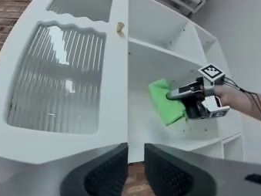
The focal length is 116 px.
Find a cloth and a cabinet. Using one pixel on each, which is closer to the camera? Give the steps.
Cloth: at (166, 102), depth: about 36.2 cm
Cabinet: at (143, 67), depth: about 47.7 cm
Comparison: 36.2 < 47.7
Closer: cloth
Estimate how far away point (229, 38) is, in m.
0.92
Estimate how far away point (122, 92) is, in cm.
25.1
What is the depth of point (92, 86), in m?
0.23
